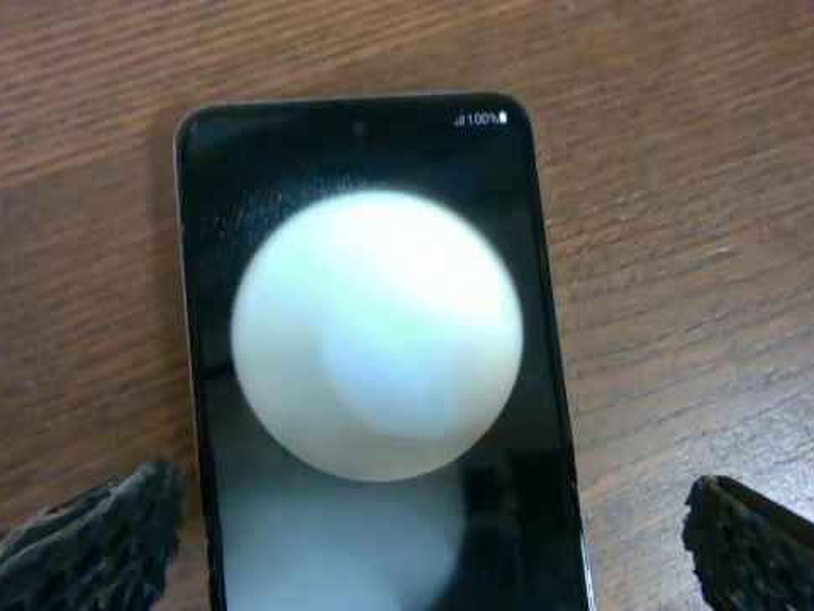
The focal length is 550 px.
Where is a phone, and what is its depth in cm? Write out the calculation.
Position in the image: (385, 438)
Edge pixels: (193, 376), (557, 343)
Size in the image = sqrt((557 - 193)^2 + (376 - 343)^2) = 365 px
Physical size ≈ 7.2 cm
Distance from the camera = focal length * physical size / size in the image = 550 * 7.2 / 365 = 10.8 cm
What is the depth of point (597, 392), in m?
0.122
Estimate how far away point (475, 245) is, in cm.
11.4
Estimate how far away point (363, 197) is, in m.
0.112
